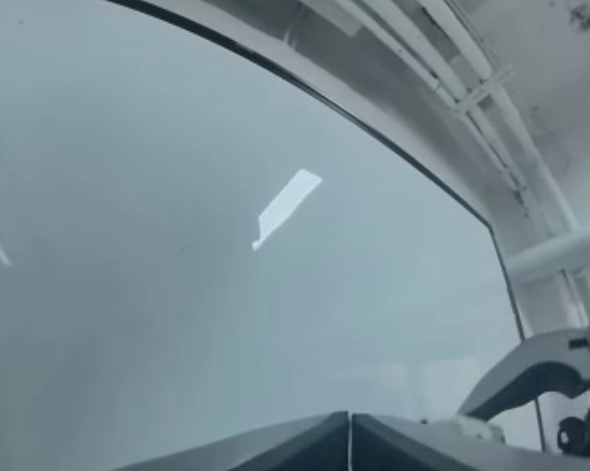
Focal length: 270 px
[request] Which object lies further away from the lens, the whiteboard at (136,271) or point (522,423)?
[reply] Point (522,423).
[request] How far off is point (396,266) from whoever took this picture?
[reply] 10.1 in.
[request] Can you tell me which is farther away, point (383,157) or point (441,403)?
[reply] Point (383,157).
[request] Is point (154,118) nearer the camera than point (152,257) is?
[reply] No.
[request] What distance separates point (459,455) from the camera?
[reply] 2.0 in.
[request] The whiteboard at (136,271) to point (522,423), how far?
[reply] 21.0 in.
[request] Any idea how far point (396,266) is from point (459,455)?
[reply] 8.5 in.
